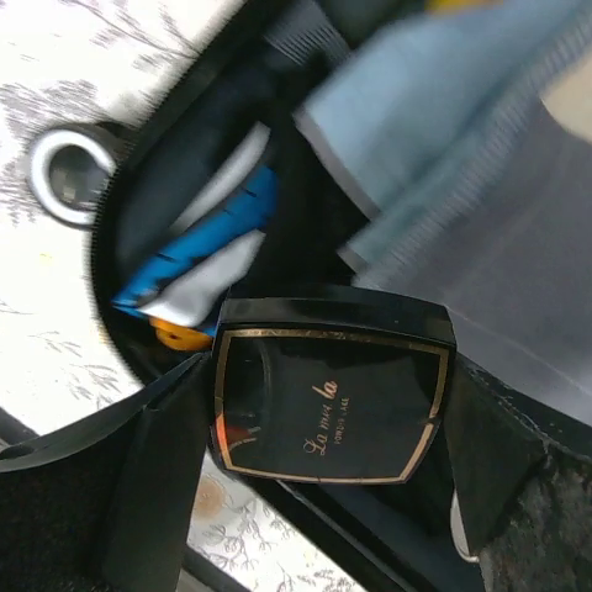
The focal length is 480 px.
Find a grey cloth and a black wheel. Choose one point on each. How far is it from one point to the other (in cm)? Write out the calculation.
Grey cloth: at (576, 283), depth ≈ 19.0 cm
Black wheel: at (72, 157), depth ≈ 24.0 cm
Gap in the image plane ≈ 23.7 cm
Depth gap = 24.0 - 19.0 = 5.0 cm
Total distance = √(gap in the image plane² + depth gap²) = √(23.7² + 5.0²) = 24.2 cm
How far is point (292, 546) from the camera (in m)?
0.367
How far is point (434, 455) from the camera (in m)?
0.245
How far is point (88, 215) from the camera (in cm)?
24.8
